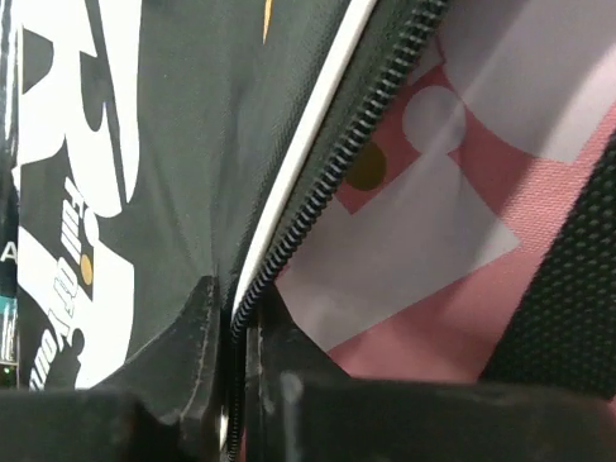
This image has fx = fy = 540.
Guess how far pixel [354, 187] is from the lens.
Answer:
It's about 12.3 centimeters away.
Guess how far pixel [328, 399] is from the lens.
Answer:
It's about 3.5 centimeters away.
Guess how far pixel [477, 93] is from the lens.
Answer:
It's about 10.0 centimeters away.
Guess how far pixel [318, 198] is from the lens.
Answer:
It's about 10.0 centimeters away.
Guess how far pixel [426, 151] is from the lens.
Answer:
It's about 10.8 centimeters away.
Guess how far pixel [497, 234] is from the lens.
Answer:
It's about 10.0 centimeters away.
